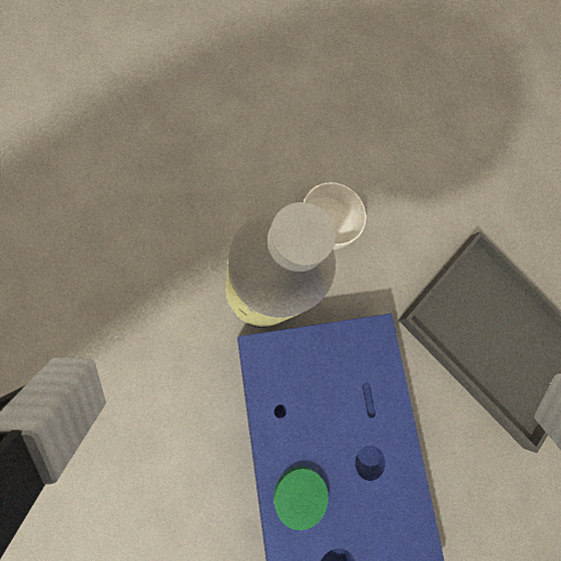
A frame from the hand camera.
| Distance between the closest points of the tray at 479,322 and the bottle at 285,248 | 104 mm |
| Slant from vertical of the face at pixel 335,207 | 90° |
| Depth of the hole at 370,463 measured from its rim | 11 mm |
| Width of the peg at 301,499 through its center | 39 mm |
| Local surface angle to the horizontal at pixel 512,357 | 0° |
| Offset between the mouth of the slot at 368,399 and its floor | 4 mm |
